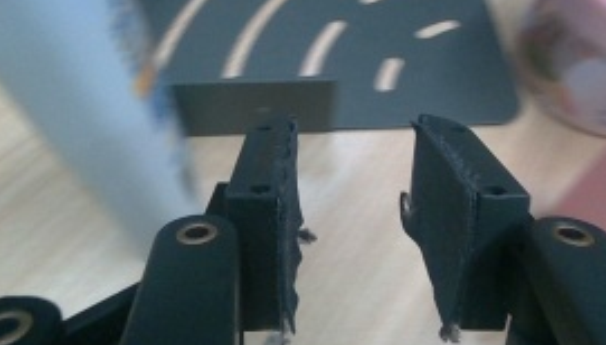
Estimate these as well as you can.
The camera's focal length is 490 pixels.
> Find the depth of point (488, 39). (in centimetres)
About 26.8 centimetres from the camera.
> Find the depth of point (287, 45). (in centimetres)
About 26.7 centimetres from the camera.
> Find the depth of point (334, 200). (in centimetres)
About 22.3 centimetres from the camera.
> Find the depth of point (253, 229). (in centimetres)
About 7.9 centimetres from the camera.
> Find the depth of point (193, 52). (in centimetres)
About 26.4 centimetres from the camera.
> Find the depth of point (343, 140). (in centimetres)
About 23.9 centimetres from the camera.
